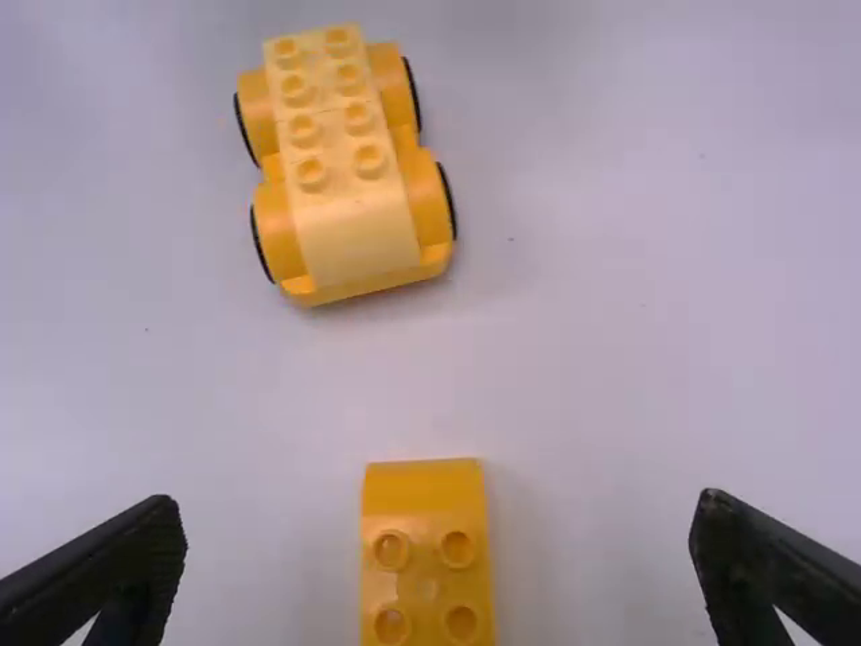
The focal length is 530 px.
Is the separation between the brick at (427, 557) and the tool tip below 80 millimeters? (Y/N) Y
